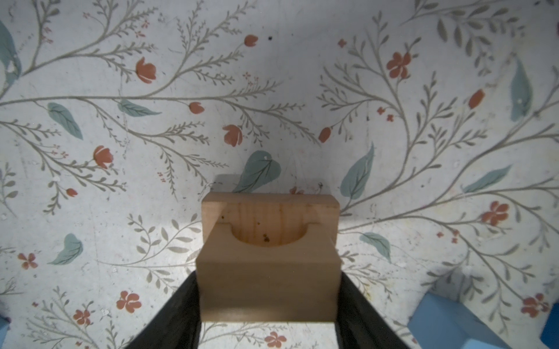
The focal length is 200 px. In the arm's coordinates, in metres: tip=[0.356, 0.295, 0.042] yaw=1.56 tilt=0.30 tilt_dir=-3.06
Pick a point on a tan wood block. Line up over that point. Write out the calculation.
Tan wood block: pixel (266, 272)
Spot straight below the gripper: (267, 281)
Offset right in the image ≈ 0.000 m
Offset up in the image ≈ 0.014 m
Image right, in the arm's axes = (cos(yaw), sin(yaw)) = (cos(1.56), sin(1.56)) = (0.011, 1.000)
Image up, in the arm's axes = (-sin(yaw), cos(yaw)) = (-1.000, 0.011)
Move = offset right * image right + offset up * image up = 0.000 * (0.011, 1.000) + 0.014 * (-1.000, 0.011) = (-0.014, 0.000) m
Target = tip + move = (0.356, 0.295) + (-0.014, 0.000) = (0.342, 0.295) m
Distance to move = sqrt((-0.014)^2 + 0.000^2) = 0.014 m
Lined up to begin with (within 0.02 m)? 0.014 < 0.02, so yes
